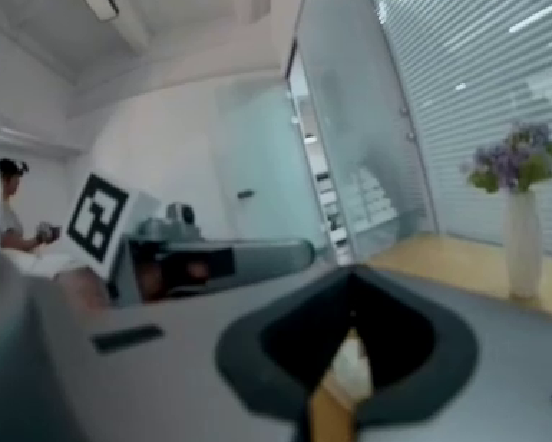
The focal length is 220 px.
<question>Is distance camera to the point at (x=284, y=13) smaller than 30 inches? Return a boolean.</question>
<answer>false</answer>
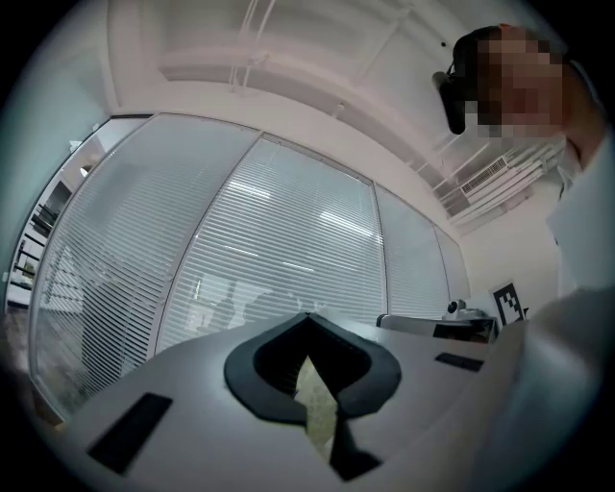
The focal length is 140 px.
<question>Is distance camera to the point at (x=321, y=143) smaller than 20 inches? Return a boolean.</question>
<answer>false</answer>
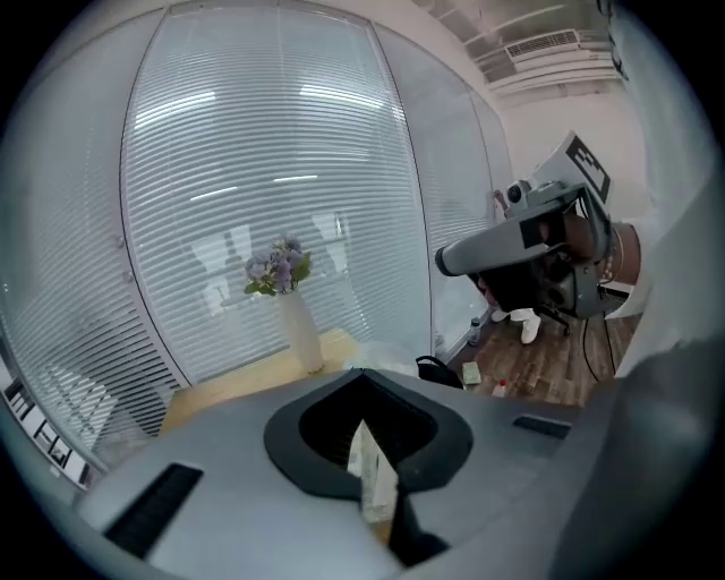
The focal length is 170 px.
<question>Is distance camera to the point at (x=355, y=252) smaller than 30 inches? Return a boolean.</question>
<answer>true</answer>
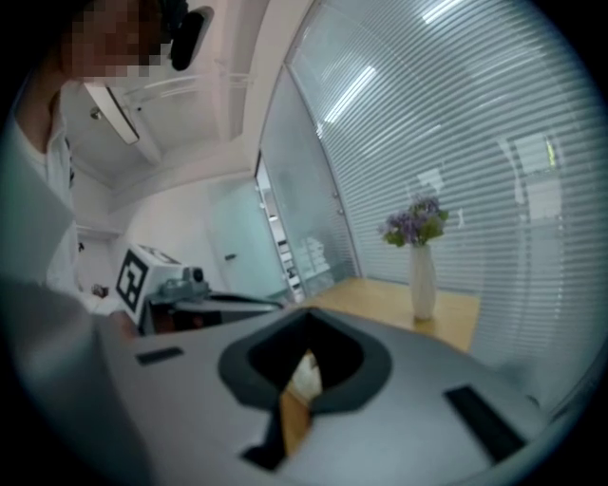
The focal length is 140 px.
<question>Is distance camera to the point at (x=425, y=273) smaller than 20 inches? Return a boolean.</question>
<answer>true</answer>
